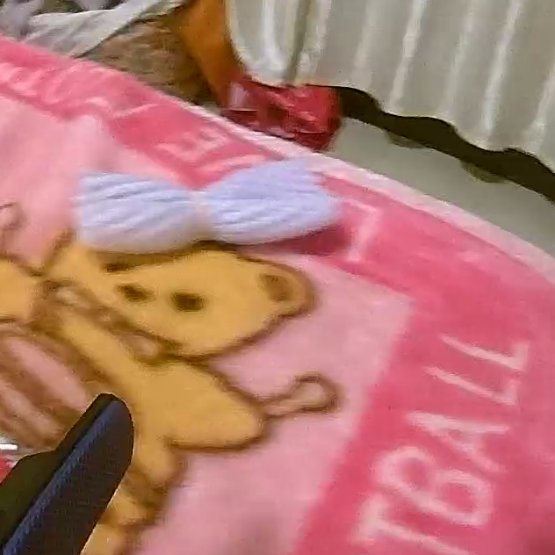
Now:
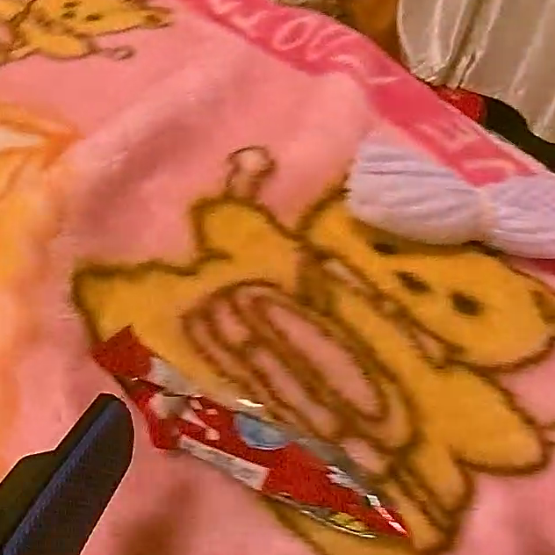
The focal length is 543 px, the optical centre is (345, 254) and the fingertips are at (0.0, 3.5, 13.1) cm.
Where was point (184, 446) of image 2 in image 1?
out of view
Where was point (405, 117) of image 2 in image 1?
[147, 140]
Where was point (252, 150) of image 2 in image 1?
[6, 207]
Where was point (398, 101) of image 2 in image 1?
[146, 126]
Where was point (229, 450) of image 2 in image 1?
out of view
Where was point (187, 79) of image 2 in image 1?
out of view
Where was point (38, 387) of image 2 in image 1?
out of view
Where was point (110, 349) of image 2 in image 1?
out of view
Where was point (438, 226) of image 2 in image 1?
[149, 236]
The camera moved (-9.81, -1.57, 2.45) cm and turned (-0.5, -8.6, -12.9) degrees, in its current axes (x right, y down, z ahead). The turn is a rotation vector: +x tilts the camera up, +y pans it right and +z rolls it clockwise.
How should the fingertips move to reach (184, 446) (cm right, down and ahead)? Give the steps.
Match in image 1: out of view, so can't triangulate
Depth ≈ 14.3 cm
Right of the camera ≈ -4.6 cm
Down from the camera ≈ 5.5 cm
From the fingertips = (right, down, depth) − fingertips = (-4.6, 5.5, 14.3) − (0.0, 3.5, 13.1) = (-4.6, 2.0, 1.2) cm
Between the fingers? no
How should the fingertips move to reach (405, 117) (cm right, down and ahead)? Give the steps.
Match in image 1: (147, 140)
Lens distortion: too large to triangulate
Depth ≈ 33.4 cm
Right of the camera ≈ 3.8 cm
Down from the camera ≈ -8.7 cm
From the fingertips = (right, down, depth) − fingertips = (3.8, -8.7, 33.4) − (0.0, 3.5, 13.1) = (3.8, -12.2, 20.3) cm
Between the fingers? no
